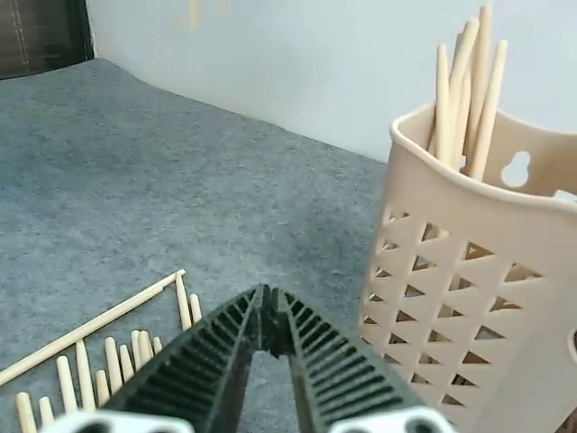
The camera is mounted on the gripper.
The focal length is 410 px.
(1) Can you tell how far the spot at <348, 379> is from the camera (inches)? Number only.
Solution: 3.5
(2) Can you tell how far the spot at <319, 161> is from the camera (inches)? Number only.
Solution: 18.7
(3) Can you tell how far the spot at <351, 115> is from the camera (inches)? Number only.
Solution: 19.3
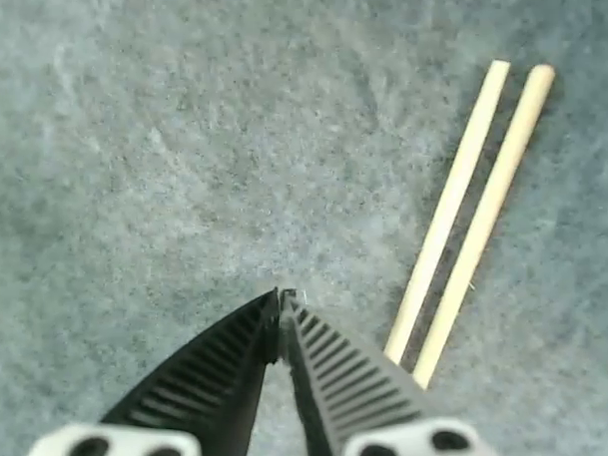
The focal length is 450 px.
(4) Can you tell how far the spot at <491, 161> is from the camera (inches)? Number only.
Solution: 4.9
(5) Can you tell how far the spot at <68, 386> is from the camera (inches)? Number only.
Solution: 6.6
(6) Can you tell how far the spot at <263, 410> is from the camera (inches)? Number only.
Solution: 6.3
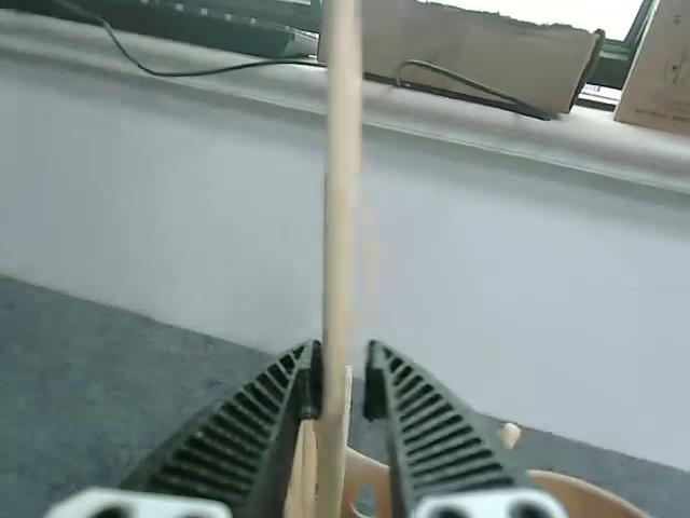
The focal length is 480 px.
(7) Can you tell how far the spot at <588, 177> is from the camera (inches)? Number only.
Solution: 13.6
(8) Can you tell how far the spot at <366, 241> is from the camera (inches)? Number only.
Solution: 16.6
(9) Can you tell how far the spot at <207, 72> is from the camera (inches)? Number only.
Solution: 14.2
